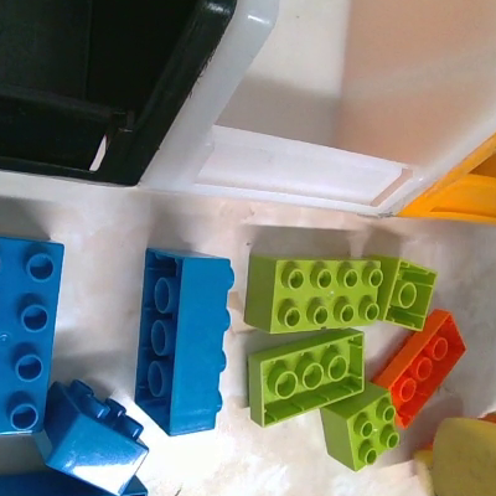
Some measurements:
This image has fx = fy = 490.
**For the larger blue brick at x=5, y=287, the stationary target, which direction must the small blue brick at x=88, y=442 be moved horizontally in the image?
(A) right
(B) left**
(B) left

**Is 3 cm forward too short, in the sense that the gripper's fingertips would stop short of the larger blue brick at x=5, y=287?
(A) Yes
(B) No**
(A) Yes

**After a forward step of 5.9 cm, would the gripper's fingertips sit beyond the small blue brick at x=88, y=442?
(A) Yes
(B) No**
(A) Yes

**In the image, to move the larger blue brick at x=5, y=287 to the small blue brick at x=88, y=442, is the direction down or up?
(A) down
(B) up**
(A) down

